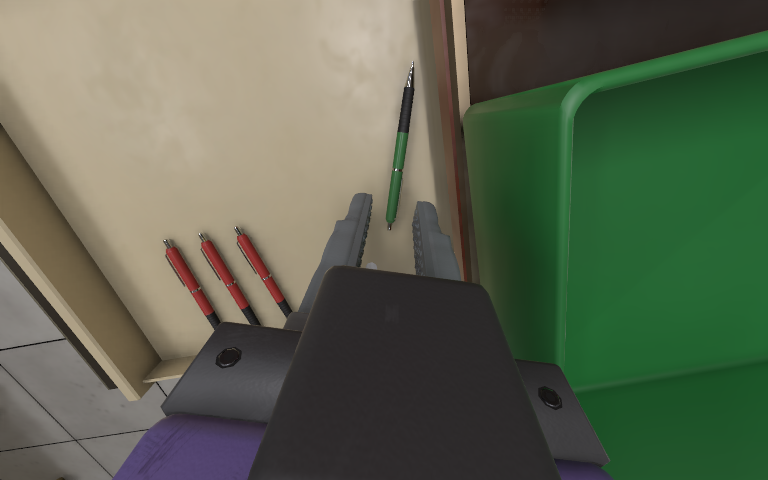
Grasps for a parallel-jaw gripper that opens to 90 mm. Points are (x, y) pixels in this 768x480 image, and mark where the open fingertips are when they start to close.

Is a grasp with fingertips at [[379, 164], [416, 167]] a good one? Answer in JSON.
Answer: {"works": true}

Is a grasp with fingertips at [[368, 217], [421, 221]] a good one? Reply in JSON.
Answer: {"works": false, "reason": "off_balance"}

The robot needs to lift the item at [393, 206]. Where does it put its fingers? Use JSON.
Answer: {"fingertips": [[381, 153], [416, 157]]}

